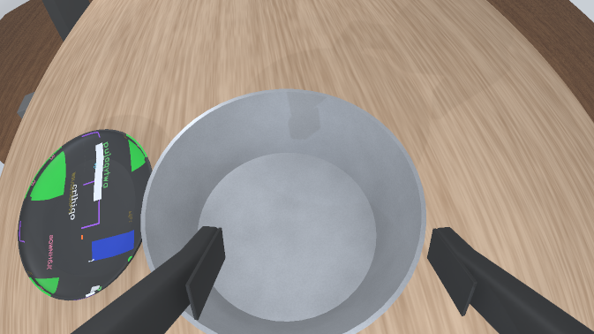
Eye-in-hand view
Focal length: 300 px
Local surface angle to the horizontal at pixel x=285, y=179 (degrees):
0 degrees
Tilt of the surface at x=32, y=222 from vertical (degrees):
66 degrees
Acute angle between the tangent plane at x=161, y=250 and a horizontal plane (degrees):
76 degrees
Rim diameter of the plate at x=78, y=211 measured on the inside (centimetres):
13.8 centimeters
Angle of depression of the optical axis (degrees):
59 degrees
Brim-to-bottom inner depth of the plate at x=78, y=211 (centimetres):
1.2 centimeters
